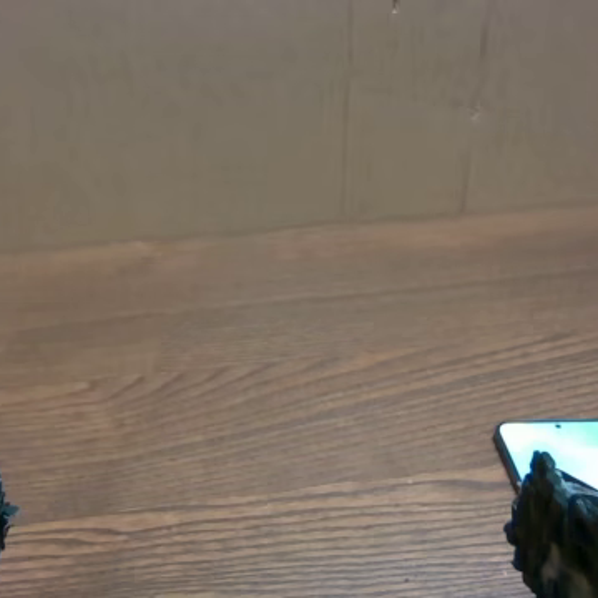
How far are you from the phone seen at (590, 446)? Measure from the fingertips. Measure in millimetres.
Around 288 millimetres.
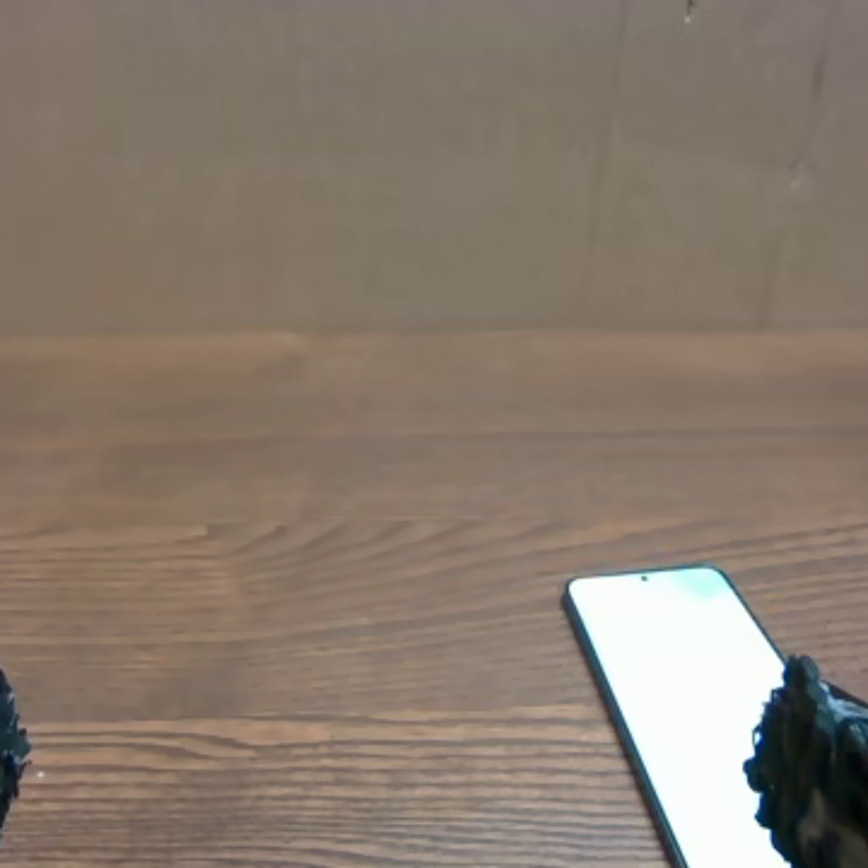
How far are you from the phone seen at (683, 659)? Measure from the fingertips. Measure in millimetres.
Around 258 millimetres.
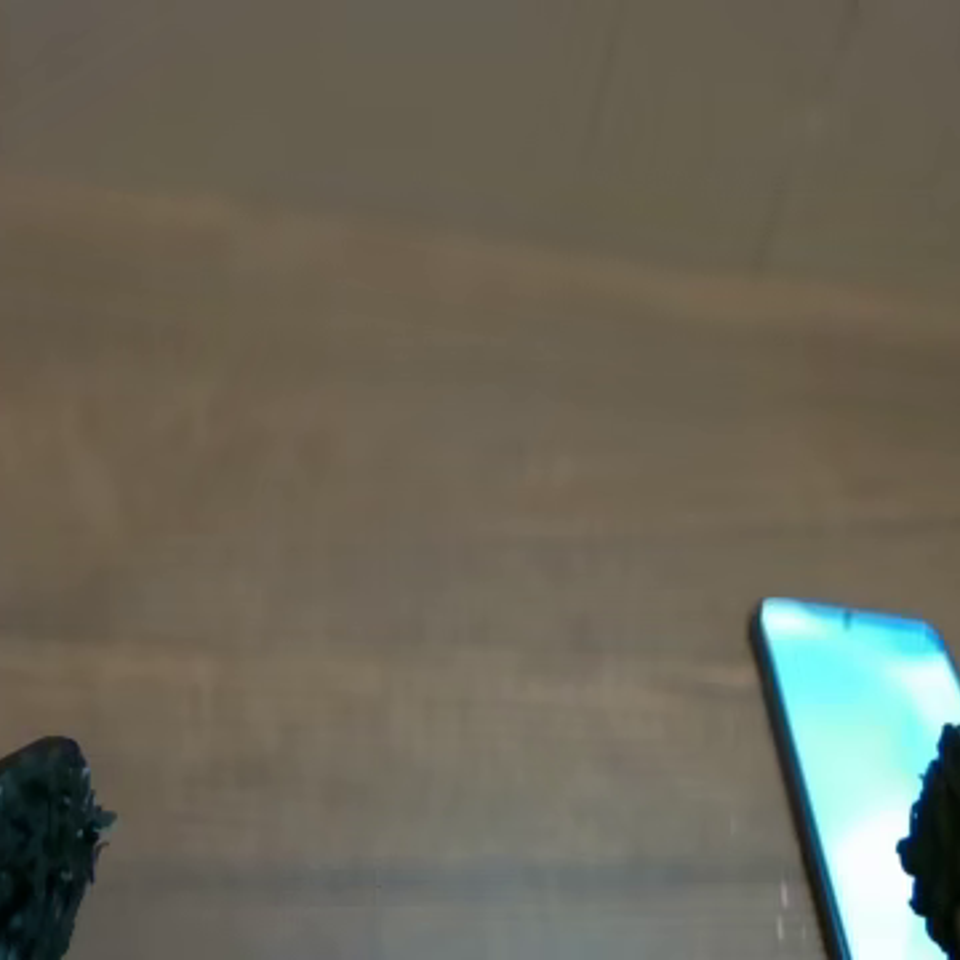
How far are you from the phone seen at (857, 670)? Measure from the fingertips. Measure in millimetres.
Around 252 millimetres.
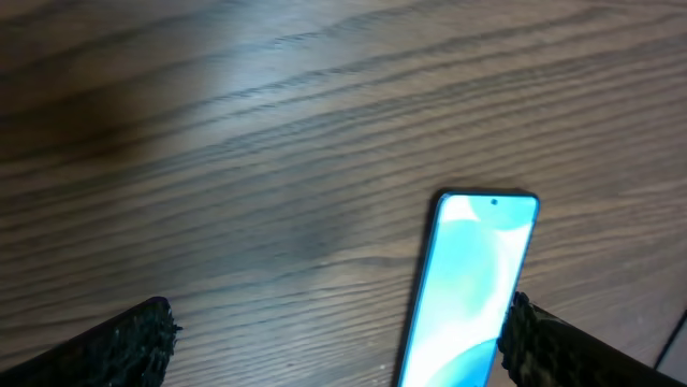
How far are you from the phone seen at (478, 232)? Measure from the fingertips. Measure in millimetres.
Around 128 millimetres.
